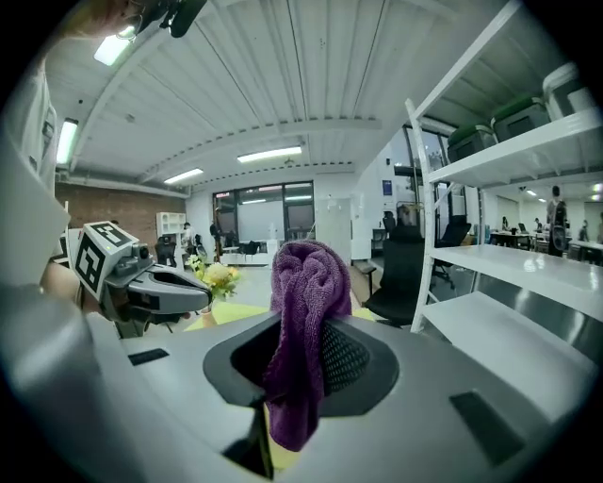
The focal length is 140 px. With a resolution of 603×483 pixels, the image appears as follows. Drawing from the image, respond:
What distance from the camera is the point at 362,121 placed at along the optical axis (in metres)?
1.79

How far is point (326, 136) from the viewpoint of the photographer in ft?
7.79

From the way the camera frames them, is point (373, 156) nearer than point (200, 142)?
No

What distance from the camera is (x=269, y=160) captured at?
332.1 cm

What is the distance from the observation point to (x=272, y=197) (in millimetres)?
4335

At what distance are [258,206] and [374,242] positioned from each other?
3664 mm

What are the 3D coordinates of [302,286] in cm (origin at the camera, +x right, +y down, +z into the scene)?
(0.1, 3.2, 9.9)

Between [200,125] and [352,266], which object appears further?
[352,266]

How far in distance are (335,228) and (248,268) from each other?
9.399ft

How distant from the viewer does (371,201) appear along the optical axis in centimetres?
373.1

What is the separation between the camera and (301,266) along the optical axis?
0.11 meters

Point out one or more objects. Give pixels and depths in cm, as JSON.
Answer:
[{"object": "cloth", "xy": [306, 282], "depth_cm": 10.0}]

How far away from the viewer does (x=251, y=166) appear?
3.53 meters

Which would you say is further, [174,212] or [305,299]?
[174,212]

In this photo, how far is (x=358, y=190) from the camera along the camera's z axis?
12.299 ft

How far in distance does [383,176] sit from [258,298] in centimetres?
449.7

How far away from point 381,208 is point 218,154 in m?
4.39

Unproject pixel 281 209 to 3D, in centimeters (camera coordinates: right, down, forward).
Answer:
(-64.5, -99.1, 436.6)
